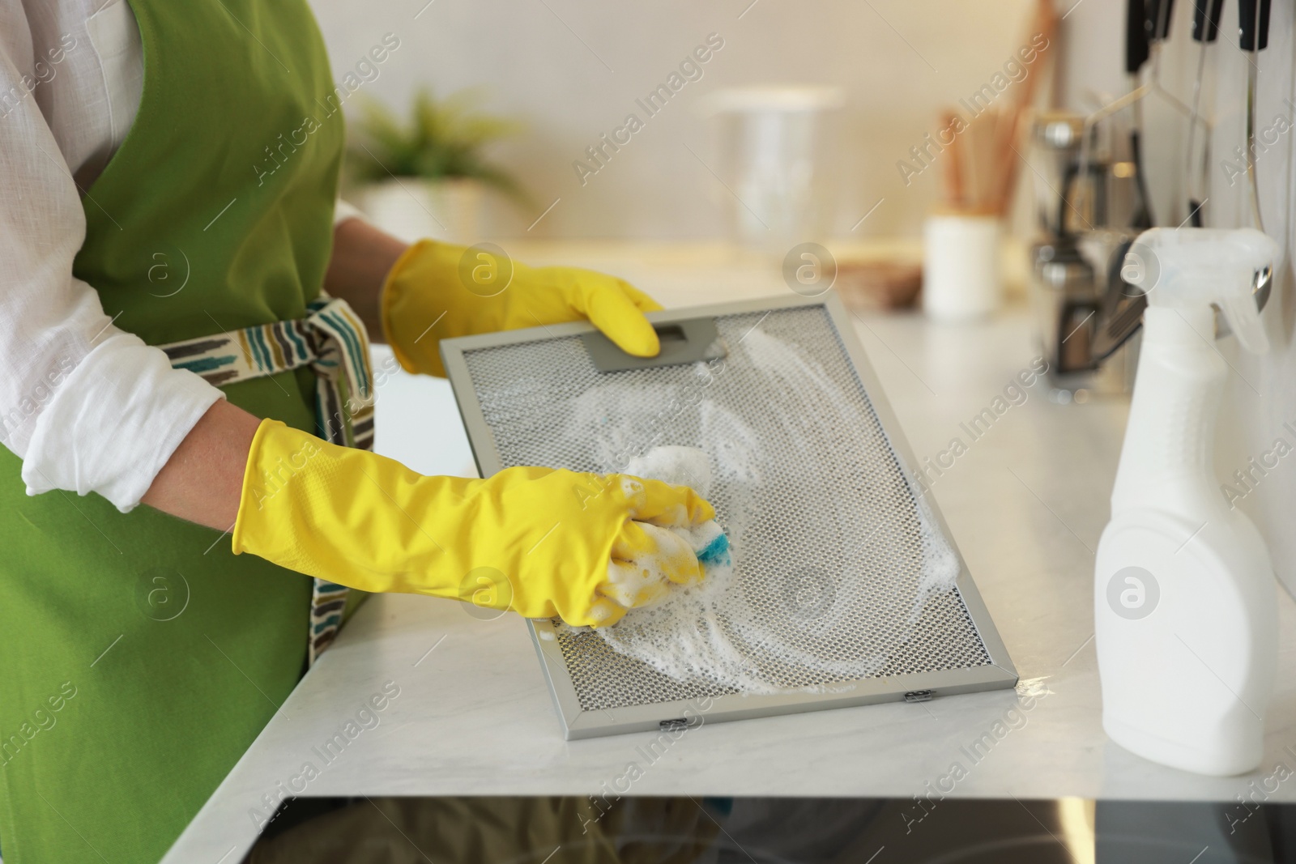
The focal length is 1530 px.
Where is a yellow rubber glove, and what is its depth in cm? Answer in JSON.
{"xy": [466, 529], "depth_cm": 82.3}
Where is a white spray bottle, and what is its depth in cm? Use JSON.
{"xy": [1187, 524], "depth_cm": 74.1}
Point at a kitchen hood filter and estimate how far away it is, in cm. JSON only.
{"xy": [777, 504], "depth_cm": 89.4}
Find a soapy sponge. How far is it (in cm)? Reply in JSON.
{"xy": [700, 483], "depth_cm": 89.0}
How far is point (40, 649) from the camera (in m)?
0.882
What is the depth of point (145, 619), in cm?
88.3
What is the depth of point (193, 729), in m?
0.905
